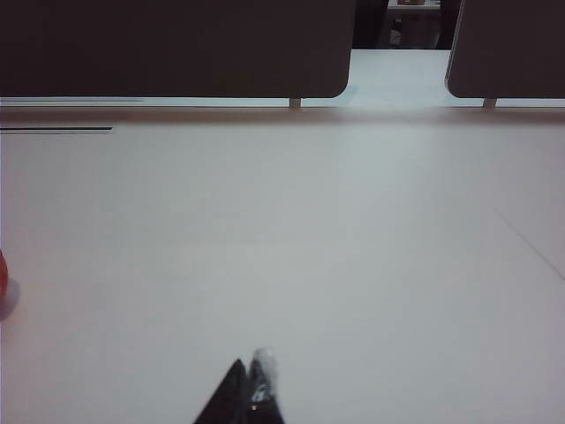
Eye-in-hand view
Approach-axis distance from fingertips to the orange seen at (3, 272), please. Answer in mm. about 181mm
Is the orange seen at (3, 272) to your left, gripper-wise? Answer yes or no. yes
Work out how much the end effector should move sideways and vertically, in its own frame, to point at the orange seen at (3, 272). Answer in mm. 221mm to the left, then 128mm down
